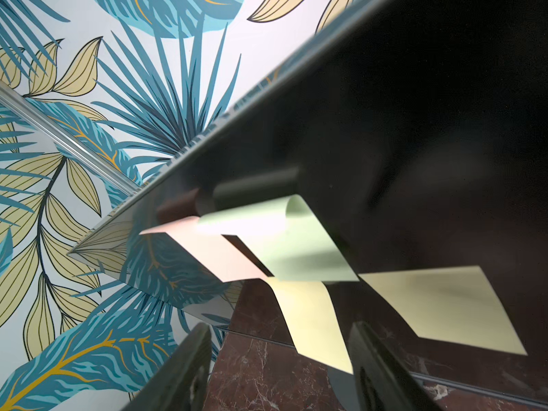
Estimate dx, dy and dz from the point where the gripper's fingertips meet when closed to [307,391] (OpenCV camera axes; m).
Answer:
(0.075, 0.346, 0.434)

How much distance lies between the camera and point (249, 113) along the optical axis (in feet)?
0.218

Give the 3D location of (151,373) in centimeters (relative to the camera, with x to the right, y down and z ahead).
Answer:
(-36.4, 46.7, 70.3)

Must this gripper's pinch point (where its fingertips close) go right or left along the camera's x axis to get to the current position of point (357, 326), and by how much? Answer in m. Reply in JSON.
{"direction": "right", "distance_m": 0.029}

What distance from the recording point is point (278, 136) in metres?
0.069

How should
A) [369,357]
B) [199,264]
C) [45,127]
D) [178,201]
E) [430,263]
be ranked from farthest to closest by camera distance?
[45,127] → [199,264] → [178,201] → [430,263] → [369,357]

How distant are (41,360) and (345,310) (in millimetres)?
761

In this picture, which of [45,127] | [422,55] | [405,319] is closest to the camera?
[422,55]

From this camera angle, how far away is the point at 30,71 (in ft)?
1.847

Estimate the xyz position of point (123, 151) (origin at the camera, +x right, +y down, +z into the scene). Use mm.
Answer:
(-435, -147, 678)

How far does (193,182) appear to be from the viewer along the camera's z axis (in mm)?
104

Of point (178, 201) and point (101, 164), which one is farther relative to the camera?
point (101, 164)

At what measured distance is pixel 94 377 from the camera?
0.613 meters

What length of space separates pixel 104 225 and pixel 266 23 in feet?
1.163

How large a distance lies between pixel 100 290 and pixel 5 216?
0.888 feet

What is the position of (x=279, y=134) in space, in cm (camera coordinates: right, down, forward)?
(0.2, -2.0, 6.9)

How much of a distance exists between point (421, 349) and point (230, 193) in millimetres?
194

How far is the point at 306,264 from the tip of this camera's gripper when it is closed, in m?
0.043

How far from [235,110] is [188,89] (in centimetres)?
49.1

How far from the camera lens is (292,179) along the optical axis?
83 millimetres

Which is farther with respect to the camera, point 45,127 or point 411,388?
point 45,127

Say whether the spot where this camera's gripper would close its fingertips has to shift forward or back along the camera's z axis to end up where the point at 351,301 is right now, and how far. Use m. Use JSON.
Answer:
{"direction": "forward", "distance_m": 0.055}

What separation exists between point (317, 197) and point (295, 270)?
0.230 feet

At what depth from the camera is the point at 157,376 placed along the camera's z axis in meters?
0.069

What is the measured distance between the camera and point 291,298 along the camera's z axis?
0.173 meters

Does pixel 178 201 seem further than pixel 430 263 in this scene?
Yes

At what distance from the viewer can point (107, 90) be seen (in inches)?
21.49
